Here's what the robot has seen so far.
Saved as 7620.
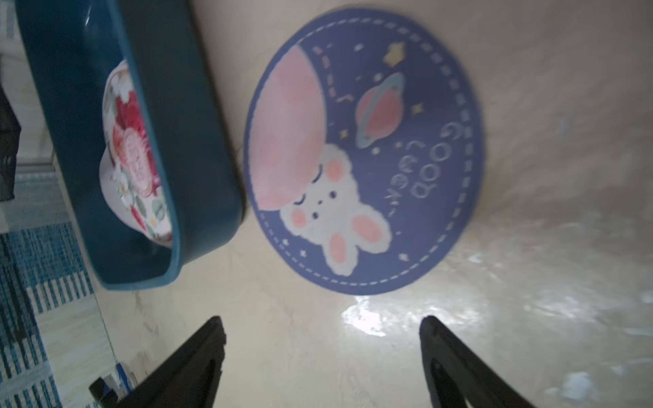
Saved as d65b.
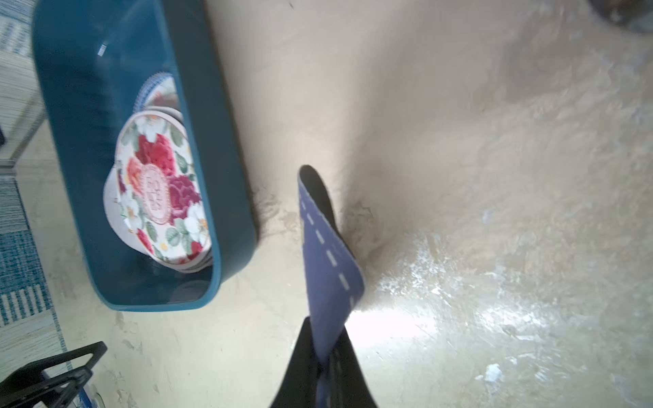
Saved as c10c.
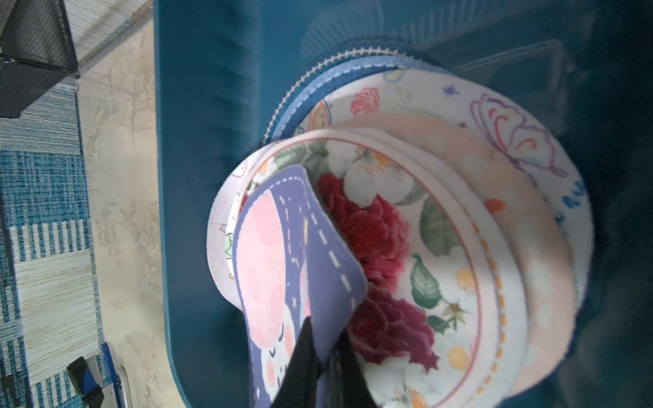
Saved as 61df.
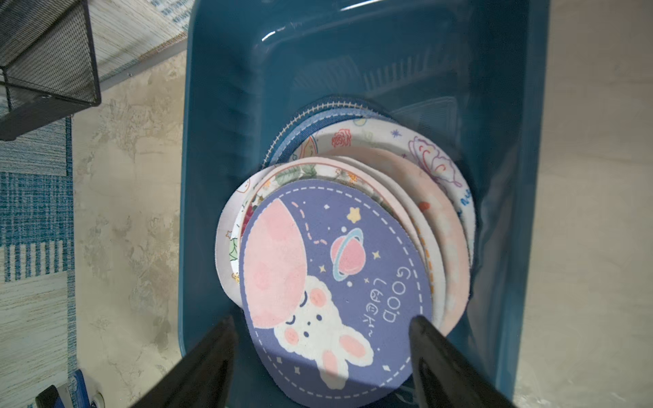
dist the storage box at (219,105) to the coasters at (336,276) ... 194 mm.
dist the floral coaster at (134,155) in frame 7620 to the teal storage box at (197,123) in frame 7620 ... 126 mm.
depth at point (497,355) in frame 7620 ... 132 mm.
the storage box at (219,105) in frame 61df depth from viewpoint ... 234 mm.
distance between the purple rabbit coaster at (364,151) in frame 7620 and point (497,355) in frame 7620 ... 136 mm.
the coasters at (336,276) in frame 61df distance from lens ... 182 mm.
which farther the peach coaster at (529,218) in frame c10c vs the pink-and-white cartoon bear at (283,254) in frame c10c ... The pink-and-white cartoon bear.
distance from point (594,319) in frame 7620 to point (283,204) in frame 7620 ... 190 mm.
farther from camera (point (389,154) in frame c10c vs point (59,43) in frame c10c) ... Point (59,43) in frame c10c.
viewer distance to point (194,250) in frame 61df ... 225 mm.
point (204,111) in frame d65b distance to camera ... 204 mm.
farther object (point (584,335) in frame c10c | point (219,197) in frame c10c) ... Point (219,197) in frame c10c.
